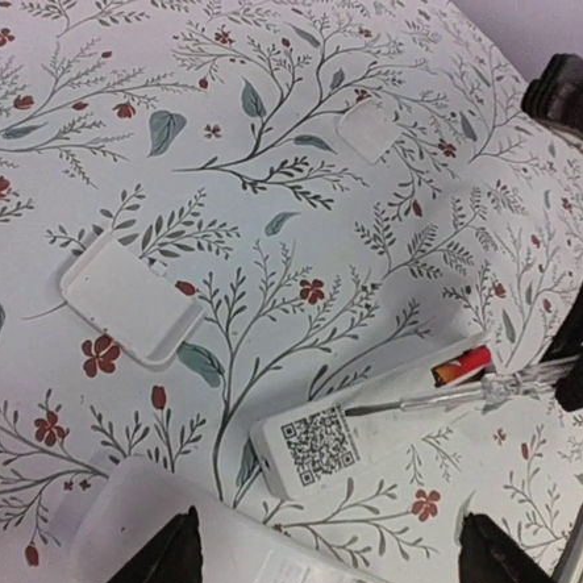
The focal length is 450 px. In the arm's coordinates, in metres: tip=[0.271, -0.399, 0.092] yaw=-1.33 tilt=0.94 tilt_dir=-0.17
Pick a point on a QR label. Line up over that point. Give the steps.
QR label: pixel (320, 441)
Where the gripper would land: (239, 515)
Gap right in the picture ≈ 0.032 m
Gap up in the picture ≈ 0.029 m
Picture right, in the arm's axes = (cos(yaw), sin(yaw)) = (cos(-1.33), sin(-1.33)) = (0.238, -0.971)
Picture up, in the arm's axes = (-sin(yaw), cos(yaw)) = (0.971, 0.238)
Move = gap right * picture right + gap up * picture up = 0.032 * (0.238, -0.971) + 0.029 * (0.971, 0.238) = (0.036, -0.024) m
New position = tip + move = (0.271, -0.399) + (0.036, -0.024) = (0.307, -0.423) m
Distance to move = sqrt(0.036^2 + (-0.024)^2) = 0.043 m
Lined up before moving (within 0.02 m)? 0.043 >= 0.02, so no
